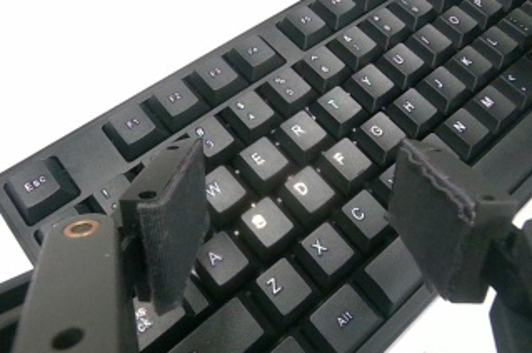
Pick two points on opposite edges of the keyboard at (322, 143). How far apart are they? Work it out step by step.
Physical size: about 12.9 cm
Opposite edges: (255, 29), (420, 310)
Size in pixels = sqrt((420 - 255)^2 + (310 - 29)^2) = 326 px
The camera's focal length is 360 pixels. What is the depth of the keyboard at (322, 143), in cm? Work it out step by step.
Distance = focal length * physical size / size in pixels = 360 * 12.9 / 326 = 14.2 cm
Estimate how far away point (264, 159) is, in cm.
12.8
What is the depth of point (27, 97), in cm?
15.8
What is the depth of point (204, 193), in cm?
10.3
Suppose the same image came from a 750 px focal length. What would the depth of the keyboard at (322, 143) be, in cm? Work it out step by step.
Distance = focal length * physical size / size in pixels = 750 * 12.9 / 326 = 29.7 cm
